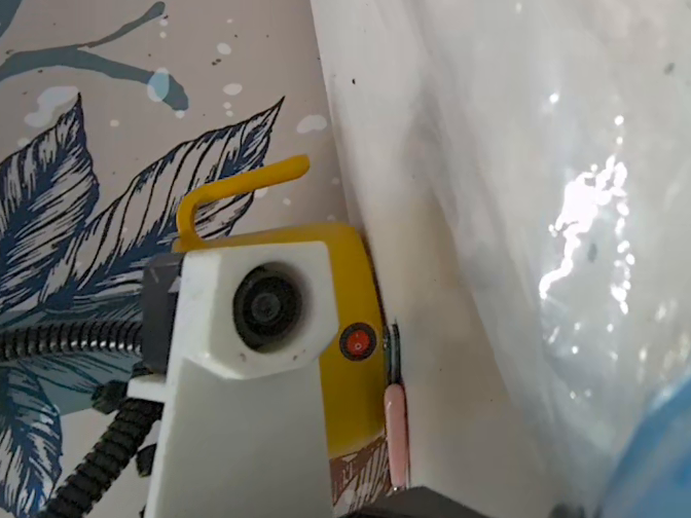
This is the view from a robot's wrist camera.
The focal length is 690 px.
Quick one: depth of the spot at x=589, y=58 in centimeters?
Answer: 10.6 cm.
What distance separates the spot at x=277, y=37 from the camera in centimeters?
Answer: 73.7 cm.
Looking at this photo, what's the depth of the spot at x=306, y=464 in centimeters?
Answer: 21.0 cm.
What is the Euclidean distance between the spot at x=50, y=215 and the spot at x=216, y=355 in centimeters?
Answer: 56.2 cm.
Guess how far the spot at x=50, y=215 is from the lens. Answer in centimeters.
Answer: 71.5 cm.
